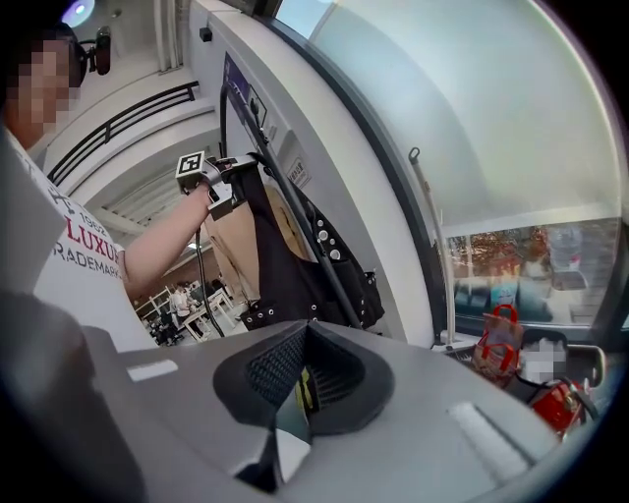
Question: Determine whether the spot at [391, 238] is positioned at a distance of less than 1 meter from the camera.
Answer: Yes

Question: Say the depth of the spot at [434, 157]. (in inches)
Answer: About 17 inches

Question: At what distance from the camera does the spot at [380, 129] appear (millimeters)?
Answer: About 500 millimeters

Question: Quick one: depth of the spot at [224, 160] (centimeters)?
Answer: About 29 centimeters

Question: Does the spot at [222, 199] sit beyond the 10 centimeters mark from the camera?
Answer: Yes

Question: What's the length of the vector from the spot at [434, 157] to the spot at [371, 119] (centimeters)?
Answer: About 30 centimeters

